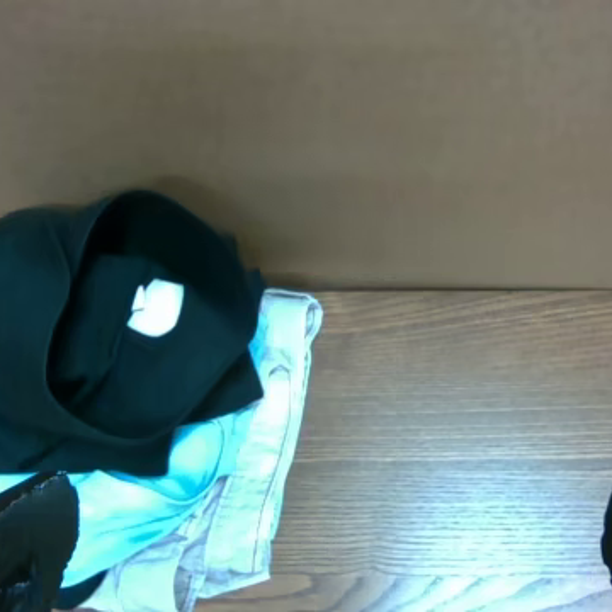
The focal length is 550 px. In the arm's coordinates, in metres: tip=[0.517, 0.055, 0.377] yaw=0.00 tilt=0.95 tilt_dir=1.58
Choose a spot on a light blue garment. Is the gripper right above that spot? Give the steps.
Light blue garment: pixel (165, 485)
Going straight down, the gripper lands at: (341, 580)
Offset right in the picture: about -0.102 m
Offset up in the picture: about 0.044 m
Picture right, in the arm's axes = (cos(yaw), sin(yaw)) = (cos(0.00), sin(0.00)) = (1.000, 0.000)
Picture up, in the arm's axes = (-sin(yaw), cos(yaw)) = (0.000, 1.000)
Move = offset right * picture right + offset up * picture up = -0.102 * (1.000, 0.000) + 0.044 * (0.000, 1.000) = (-0.102, 0.044) m
Target = tip + move = (0.517, 0.055) + (-0.102, 0.044) = (0.415, 0.099) m
Length of the move = sqrt((-0.102)^2 + 0.044^2) = 0.111 m
Lined up (within 0.02 m)? 0.111 >= 0.02, so no
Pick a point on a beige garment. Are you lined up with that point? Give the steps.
Beige garment: pixel (279, 408)
Going straight down, the gripper lands at: (341, 580)
Offset right in the picture: about -0.047 m
Offset up in the picture: about 0.112 m
Picture right, in the arm's axes = (cos(yaw), sin(yaw)) = (cos(0.00), sin(0.00)) = (1.000, 0.000)
Picture up, in the arm's axes = (-sin(yaw), cos(yaw)) = (0.000, 1.000)
Move = offset right * picture right + offset up * picture up = -0.047 * (1.000, 0.000) + 0.112 * (0.000, 1.000) = (-0.047, 0.112) m
Target = tip + move = (0.517, 0.055) + (-0.047, 0.112) = (0.470, 0.167) m
Length of the move = sqrt((-0.047)^2 + 0.112^2) = 0.121 m
Lined up (within 0.02 m)? 0.121 >= 0.02, so no
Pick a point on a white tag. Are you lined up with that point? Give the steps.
White tag: pixel (153, 306)
Going straight down, the gripper lands at: (341, 580)
Offset right in the picture: about -0.103 m
Offset up in the picture: about 0.124 m
Picture right, in the arm's axes = (cos(yaw), sin(yaw)) = (cos(0.00), sin(0.00)) = (1.000, 0.000)
Picture up, in the arm's axes = (-sin(yaw), cos(yaw)) = (0.000, 1.000)
Move = offset right * picture right + offset up * picture up = -0.103 * (1.000, 0.000) + 0.124 * (0.000, 1.000) = (-0.103, 0.124) m
Target = tip + move = (0.517, 0.055) + (-0.103, 0.124) = (0.414, 0.179) m
Length of the move = sqrt((-0.103)^2 + 0.124^2) = 0.161 m
Lined up (within 0.02 m)? 0.161 >= 0.02, so no
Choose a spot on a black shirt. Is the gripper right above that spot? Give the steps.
Black shirt: pixel (0, 340)
Going straight down, the gripper lands at: (341, 580)
Offset right in the picture: about -0.169 m
Offset up in the picture: about 0.096 m
Picture right, in the arm's axes = (cos(yaw), sin(yaw)) = (cos(0.00), sin(0.00)) = (1.000, 0.000)
Picture up, in the arm's axes = (-sin(yaw), cos(yaw)) = (0.000, 1.000)
Move = offset right * picture right + offset up * picture up = -0.169 * (1.000, 0.000) + 0.096 * (0.000, 1.000) = (-0.169, 0.096) m
Target = tip + move = (0.517, 0.055) + (-0.169, 0.096) = (0.348, 0.151) m
Length of the move = sqrt((-0.169)^2 + 0.096^2) = 0.194 m
Lined up (within 0.02 m)? 0.194 >= 0.02, so no
